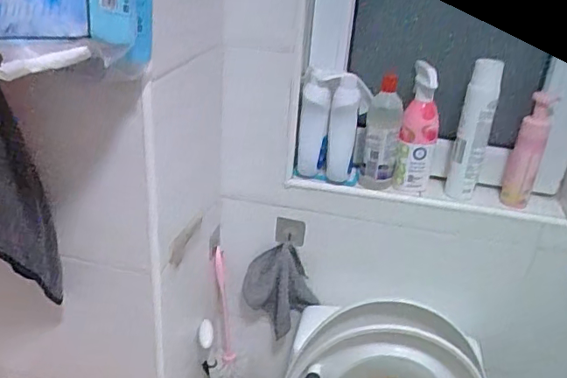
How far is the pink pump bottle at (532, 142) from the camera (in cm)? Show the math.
Endpoints: (544, 91), (509, 207)
Physical size ≈ 22.0 cm
Apparent size = √((544 - 509)² + (207 - 91)²) = 121 px
Focal length ≈ 520 px
Distance from the camera = focal length × physical size / apparent size = 520 × 22.0 / 121 = 94.5 cm
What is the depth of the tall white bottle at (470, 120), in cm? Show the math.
Endpoints: (491, 58), (457, 200)
Physical size ≈ 26.8 cm
Apparent size = √((491 - 457)² + (200 - 58)²) = 146 px
Distance from the camera = focal length × physical size / apparent size = 520 × 26.8 / 146 = 95.5 cm
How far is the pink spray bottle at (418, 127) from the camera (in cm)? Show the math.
Endpoints: (433, 66), (406, 192)
Physical size ≈ 24.2 cm
Apparent size = √((433 - 406)² + (192 - 66)²) = 129 px
Distance from the camera = focal length × physical size / apparent size = 520 × 24.2 / 129 = 97.6 cm
